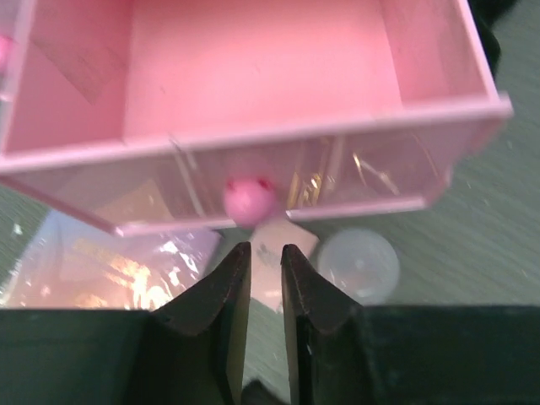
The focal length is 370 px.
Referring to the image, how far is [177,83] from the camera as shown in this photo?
19.0 cm

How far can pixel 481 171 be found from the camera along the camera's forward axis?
0.329 meters

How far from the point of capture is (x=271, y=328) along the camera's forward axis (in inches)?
12.04

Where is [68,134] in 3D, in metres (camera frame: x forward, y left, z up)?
(0.141, 0.078, 0.026)

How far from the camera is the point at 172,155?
0.112 meters

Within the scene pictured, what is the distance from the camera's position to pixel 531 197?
1.034ft

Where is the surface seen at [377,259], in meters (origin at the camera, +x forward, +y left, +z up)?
(0.221, -0.065, -0.035)

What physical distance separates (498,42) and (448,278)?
0.782ft

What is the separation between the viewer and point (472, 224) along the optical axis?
12.36 inches

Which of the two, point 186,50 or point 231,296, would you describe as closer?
point 231,296

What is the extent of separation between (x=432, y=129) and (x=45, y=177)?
0.398 feet

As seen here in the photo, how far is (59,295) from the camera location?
333 millimetres

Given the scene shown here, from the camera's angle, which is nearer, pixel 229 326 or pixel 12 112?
pixel 229 326

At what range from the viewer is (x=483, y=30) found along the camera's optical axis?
349 mm

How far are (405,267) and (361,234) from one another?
10.6 cm

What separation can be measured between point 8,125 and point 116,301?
0.810 ft

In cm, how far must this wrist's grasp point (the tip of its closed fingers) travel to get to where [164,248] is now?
20.8

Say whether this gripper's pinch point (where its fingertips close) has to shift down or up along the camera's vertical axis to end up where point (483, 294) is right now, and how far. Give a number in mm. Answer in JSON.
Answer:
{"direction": "down", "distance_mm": 55}

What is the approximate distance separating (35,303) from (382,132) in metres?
0.353

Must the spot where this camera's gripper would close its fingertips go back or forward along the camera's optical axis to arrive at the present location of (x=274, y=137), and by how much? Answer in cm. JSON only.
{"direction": "back", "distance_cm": 4.0}

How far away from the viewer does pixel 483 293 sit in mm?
294

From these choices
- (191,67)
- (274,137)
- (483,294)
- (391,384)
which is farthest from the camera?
(483,294)

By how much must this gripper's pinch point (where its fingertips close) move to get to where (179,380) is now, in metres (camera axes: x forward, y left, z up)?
(-0.102, 0.009, -0.003)

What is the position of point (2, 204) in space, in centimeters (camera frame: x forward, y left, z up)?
(38.1, 28.1, -0.2)

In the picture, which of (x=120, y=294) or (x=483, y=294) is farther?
(x=120, y=294)

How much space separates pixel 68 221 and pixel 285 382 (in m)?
0.255

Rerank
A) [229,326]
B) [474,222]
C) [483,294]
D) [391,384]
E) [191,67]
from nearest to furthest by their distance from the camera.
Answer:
1. [391,384]
2. [229,326]
3. [191,67]
4. [483,294]
5. [474,222]
